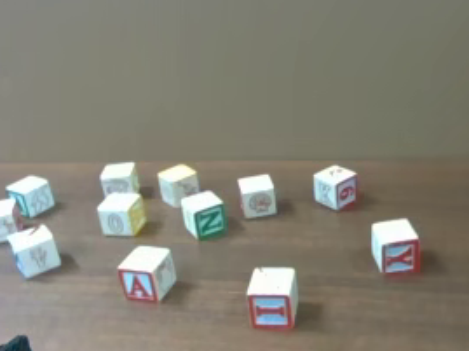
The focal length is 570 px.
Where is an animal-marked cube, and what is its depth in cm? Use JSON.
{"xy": [271, 292], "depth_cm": 37.7}
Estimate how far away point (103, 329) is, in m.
0.398
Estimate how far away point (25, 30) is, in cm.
62.4
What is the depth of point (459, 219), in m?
0.497
